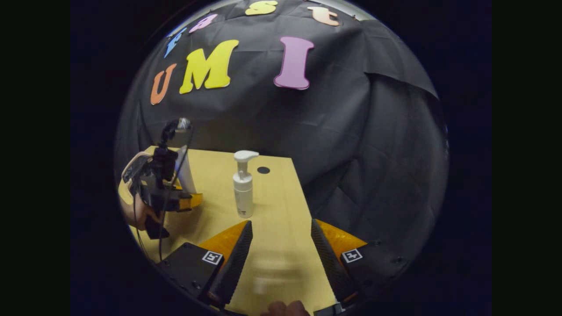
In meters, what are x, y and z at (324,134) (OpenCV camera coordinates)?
(0.264, -0.235, 0.763)

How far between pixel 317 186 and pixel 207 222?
2.633 feet

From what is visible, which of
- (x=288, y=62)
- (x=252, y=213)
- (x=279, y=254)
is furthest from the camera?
(x=288, y=62)

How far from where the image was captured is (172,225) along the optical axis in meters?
0.287

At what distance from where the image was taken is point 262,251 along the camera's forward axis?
29.2 cm

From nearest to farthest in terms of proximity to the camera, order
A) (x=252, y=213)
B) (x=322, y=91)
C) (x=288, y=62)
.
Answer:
(x=252, y=213) < (x=288, y=62) < (x=322, y=91)

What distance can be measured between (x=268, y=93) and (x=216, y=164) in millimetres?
457

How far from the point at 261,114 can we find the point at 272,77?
0.224 metres

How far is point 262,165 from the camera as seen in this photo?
0.679 metres

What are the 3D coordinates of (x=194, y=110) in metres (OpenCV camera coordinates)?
(-0.457, -0.378, 0.631)

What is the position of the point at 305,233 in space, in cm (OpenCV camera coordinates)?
(7.7, 19.4, 35.8)

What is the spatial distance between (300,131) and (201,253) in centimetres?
75.3

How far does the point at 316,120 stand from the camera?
2.342 feet

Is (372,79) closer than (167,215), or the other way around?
(167,215)

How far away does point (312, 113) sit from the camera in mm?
686

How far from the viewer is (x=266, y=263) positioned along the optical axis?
0.853 feet

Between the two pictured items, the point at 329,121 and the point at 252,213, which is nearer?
the point at 252,213

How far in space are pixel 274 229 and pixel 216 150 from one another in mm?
616

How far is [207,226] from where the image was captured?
324 millimetres

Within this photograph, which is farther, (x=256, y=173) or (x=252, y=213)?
(x=256, y=173)

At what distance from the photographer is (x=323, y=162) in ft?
2.850

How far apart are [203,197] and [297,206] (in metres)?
0.316

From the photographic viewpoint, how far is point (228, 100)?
0.606m
